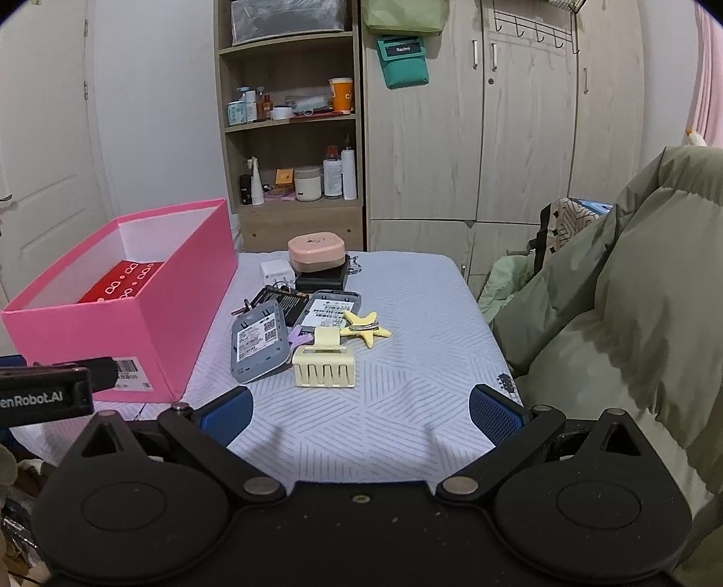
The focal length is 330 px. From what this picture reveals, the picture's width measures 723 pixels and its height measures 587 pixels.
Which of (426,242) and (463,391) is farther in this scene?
(426,242)

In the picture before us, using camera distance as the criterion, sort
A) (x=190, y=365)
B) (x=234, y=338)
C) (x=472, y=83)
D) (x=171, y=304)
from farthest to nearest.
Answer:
1. (x=472, y=83)
2. (x=234, y=338)
3. (x=190, y=365)
4. (x=171, y=304)

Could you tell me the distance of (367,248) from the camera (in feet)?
3.952

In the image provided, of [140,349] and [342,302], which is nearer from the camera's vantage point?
[140,349]

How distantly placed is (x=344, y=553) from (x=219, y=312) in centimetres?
38.2

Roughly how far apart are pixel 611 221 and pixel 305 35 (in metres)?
1.040

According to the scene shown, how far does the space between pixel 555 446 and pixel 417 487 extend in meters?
0.047

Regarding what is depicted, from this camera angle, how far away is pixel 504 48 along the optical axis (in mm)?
763

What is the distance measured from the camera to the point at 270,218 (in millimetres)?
1149

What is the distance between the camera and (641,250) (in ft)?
0.831

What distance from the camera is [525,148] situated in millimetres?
959

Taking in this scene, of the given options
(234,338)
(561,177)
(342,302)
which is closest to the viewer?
(234,338)

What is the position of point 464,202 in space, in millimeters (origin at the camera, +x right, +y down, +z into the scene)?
(359, -382, 1077)

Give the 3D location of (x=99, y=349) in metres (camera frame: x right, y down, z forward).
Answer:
(-0.217, 0.030, 0.216)

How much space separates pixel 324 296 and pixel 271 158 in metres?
1.144

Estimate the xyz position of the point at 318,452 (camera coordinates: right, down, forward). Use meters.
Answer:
(-0.030, 0.100, 0.226)

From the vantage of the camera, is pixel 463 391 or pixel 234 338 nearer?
pixel 463 391

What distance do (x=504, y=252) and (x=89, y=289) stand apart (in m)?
1.251

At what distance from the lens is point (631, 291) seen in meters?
0.255

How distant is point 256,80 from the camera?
1076 mm

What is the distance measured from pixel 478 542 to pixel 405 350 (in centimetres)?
28.1

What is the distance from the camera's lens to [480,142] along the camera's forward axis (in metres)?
0.958

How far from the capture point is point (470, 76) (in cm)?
83.4
